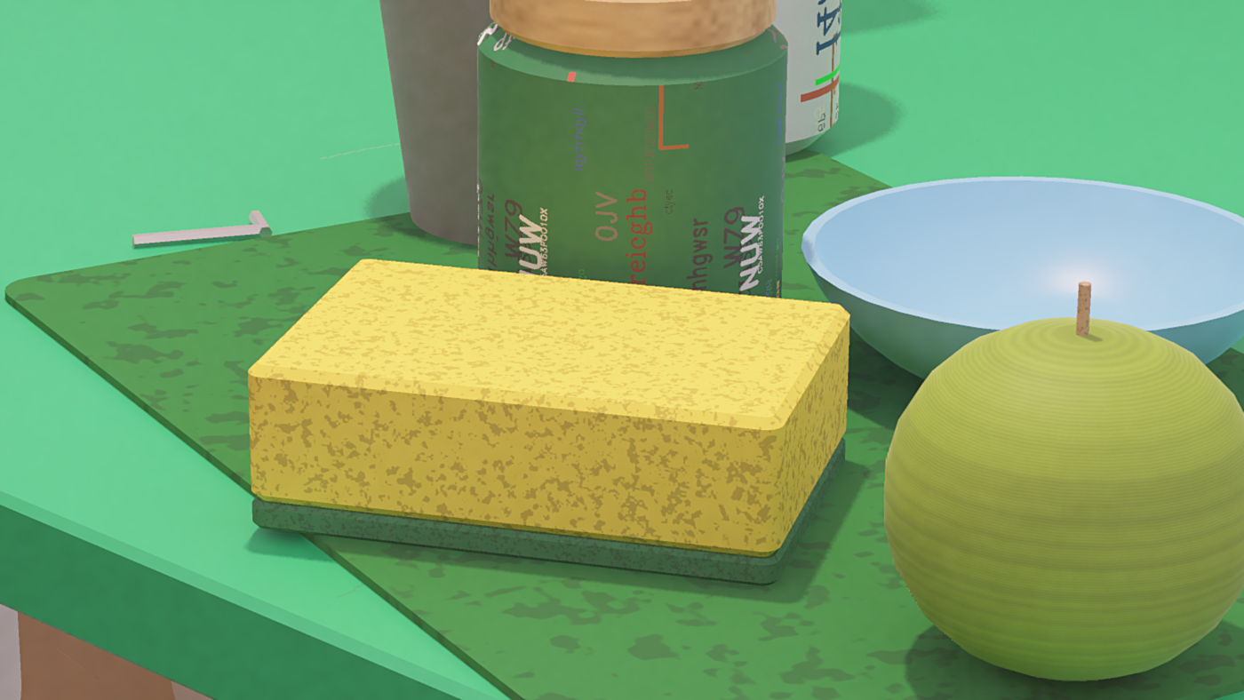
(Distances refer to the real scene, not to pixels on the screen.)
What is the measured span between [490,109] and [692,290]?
2.42 inches

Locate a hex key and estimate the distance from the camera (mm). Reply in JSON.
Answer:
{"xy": [205, 234], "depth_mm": 958}

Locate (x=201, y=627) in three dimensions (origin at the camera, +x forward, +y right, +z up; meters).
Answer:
(0.761, -0.087, -0.057)

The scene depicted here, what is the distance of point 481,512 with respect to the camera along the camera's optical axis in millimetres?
761

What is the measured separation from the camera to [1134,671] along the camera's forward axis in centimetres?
69.8

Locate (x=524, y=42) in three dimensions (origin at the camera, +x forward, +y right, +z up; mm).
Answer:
(823, -22, 69)

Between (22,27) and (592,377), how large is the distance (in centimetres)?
44.6

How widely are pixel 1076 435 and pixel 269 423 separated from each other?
0.595ft

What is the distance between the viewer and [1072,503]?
67.3 centimetres

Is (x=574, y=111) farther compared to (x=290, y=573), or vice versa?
(x=574, y=111)

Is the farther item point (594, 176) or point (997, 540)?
point (594, 176)

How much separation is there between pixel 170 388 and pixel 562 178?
10.8 centimetres

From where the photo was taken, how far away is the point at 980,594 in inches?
26.95

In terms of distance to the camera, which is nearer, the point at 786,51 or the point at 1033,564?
the point at 1033,564

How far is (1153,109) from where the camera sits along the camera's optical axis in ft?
3.546

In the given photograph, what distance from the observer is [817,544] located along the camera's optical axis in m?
0.772

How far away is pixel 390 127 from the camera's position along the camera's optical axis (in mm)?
1057

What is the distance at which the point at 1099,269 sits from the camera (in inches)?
35.52
